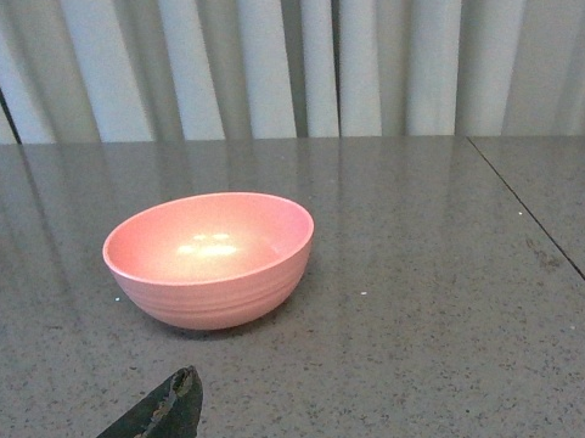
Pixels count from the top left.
Input: How wide is the bowl, so I know how far to open the claw?
Output: A gripper closing on the bowl needs an opening of about 116 mm.
Input: How far is the bowl from me, looking through this camera?
Output: By my estimate, the bowl is 386 mm from the camera.
